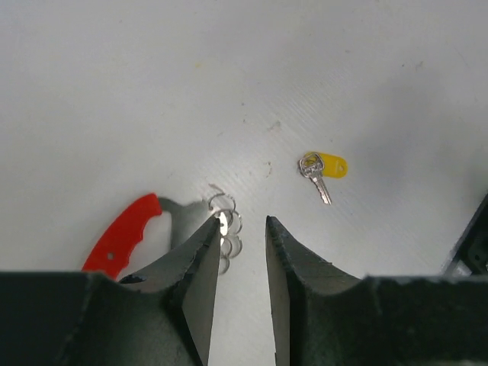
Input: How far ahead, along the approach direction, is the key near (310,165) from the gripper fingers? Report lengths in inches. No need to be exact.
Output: 5 inches
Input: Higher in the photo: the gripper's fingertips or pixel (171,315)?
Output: the gripper's fingertips
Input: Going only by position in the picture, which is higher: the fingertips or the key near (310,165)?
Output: the key near (310,165)
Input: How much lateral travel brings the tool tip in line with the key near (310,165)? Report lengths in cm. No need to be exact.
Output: 6 centimetres right
